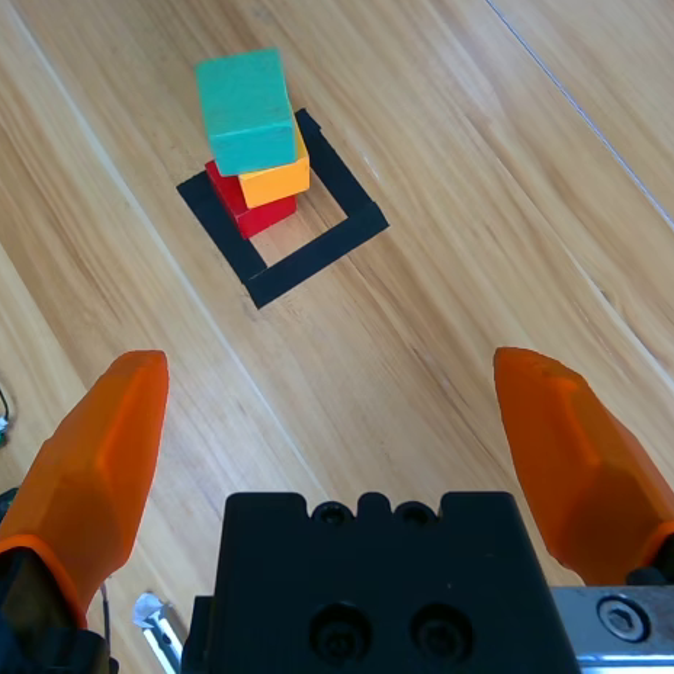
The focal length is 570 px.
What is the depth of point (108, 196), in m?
0.38
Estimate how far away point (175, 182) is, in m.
0.38
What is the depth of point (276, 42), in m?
0.40
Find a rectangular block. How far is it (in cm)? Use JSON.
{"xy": [249, 122], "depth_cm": 26.0}
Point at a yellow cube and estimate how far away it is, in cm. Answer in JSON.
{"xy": [285, 180], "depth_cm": 31.0}
